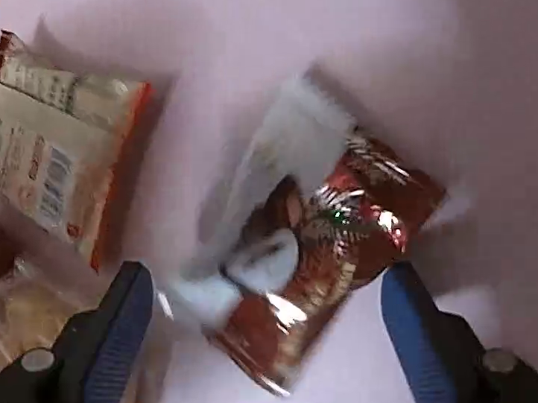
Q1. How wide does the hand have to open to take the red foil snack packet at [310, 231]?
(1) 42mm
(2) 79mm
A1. 1

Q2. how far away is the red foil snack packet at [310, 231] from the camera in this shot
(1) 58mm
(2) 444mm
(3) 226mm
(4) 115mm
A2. 4

